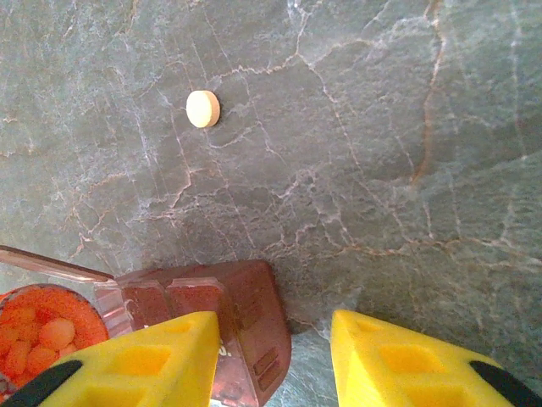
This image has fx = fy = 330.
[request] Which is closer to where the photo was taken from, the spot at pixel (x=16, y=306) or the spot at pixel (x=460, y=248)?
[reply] spot at pixel (x=460, y=248)
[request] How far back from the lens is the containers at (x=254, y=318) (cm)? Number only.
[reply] 9.6
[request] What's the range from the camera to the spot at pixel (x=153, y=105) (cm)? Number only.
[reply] 12.2
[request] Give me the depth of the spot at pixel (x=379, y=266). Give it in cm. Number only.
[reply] 8.4
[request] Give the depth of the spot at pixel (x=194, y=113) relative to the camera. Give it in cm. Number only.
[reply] 10.3
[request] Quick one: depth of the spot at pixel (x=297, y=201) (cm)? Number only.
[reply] 9.5
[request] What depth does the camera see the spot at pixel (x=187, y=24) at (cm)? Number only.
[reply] 10.4
